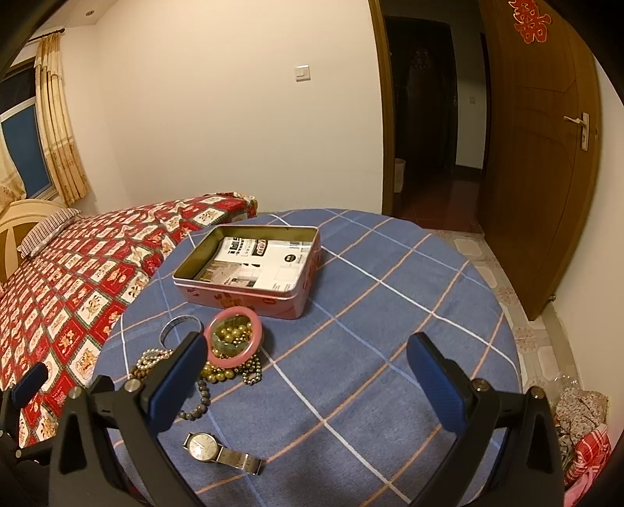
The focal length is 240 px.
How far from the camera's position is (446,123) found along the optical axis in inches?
83.73

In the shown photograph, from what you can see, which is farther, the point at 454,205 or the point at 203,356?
the point at 454,205

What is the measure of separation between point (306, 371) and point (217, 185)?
1.732 m

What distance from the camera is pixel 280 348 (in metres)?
0.264

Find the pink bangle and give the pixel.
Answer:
(234, 336)

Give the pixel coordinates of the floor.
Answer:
[534,359]

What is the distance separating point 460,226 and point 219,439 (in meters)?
1.905

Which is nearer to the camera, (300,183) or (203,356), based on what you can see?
(203,356)

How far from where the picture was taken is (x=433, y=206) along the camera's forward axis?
1798mm

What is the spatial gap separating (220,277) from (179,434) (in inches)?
9.97

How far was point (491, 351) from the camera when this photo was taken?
19.5 centimetres

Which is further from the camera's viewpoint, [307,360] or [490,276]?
[490,276]

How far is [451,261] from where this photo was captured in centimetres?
32.2

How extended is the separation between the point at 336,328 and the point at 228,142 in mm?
1574

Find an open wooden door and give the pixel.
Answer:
(542, 155)

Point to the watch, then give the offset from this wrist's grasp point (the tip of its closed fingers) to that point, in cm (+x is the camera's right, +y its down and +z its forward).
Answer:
[202,445], offset (-9.9, 13.5, 3.5)

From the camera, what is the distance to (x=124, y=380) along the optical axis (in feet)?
0.716

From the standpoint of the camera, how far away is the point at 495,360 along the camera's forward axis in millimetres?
185

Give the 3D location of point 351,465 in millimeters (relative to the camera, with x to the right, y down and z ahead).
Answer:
(40, 169, 146)

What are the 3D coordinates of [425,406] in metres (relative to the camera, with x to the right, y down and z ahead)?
(0.114, 0.132, 0.176)

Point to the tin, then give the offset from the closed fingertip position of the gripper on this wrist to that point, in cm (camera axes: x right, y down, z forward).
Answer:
(249,268), offset (-9.1, -3.3, 25.6)

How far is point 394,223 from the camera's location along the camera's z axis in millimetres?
429
